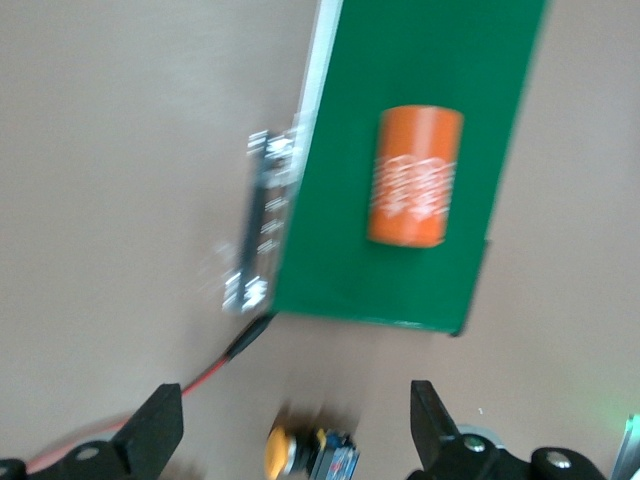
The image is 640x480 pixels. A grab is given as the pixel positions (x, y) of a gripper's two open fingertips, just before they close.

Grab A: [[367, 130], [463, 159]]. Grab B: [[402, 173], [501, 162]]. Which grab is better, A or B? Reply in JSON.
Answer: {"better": "A", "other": "finger_hits_object"}

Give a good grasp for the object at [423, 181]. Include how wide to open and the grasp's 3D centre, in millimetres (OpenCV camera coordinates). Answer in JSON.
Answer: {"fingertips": [[365, 173], [455, 183]], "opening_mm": 65, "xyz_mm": [59, -44, 260]}

